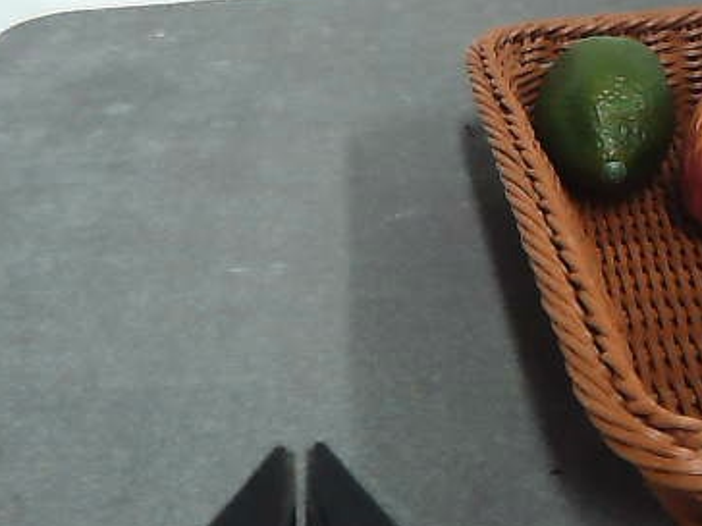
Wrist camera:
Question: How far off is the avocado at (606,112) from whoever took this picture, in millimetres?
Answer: 354 millimetres

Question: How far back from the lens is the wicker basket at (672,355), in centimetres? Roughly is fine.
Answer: 30 centimetres

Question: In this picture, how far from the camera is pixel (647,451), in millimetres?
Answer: 201 millimetres

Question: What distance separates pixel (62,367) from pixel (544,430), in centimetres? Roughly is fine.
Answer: 18 centimetres

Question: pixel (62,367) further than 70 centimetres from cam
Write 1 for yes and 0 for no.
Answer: 0

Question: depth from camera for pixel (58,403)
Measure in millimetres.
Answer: 308 millimetres

